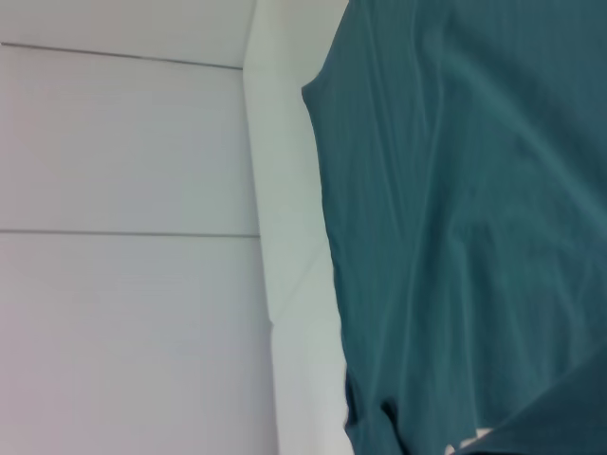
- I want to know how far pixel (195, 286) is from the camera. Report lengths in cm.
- Depth: 101.0 cm.
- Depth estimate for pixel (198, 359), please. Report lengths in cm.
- 95.7 cm or so.
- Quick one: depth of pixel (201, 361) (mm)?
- 957 mm, roughly.
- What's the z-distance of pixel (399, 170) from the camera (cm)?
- That's 48.9 cm.
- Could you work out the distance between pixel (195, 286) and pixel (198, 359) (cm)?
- It's about 12.8 cm.
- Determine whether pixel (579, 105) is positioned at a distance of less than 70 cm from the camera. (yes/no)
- Yes.
